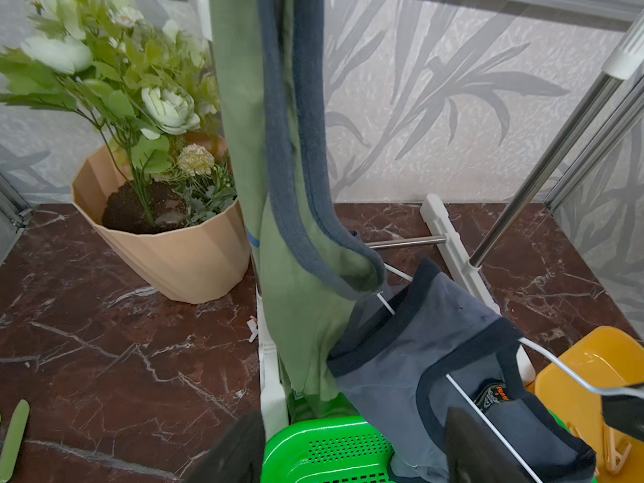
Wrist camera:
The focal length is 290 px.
Please say whether the basket at (325, 480) lies to the right of the robot's hand.
=> No.
Looking through the gripper camera, what's the vertical distance between the gripper's aim line and the basket at (325, 480), in mm? Reply in plain English.
=> The end-effector-frame vertical offset from the gripper line to the basket at (325, 480) comes out to 300 mm down.
What distance along the pointing axis separates the jaws from the basket at (325, 480), in mm? Reply in plain English.
=> In the pointing direction, the distance still to close between the jaws and the basket at (325, 480) is 143 mm.
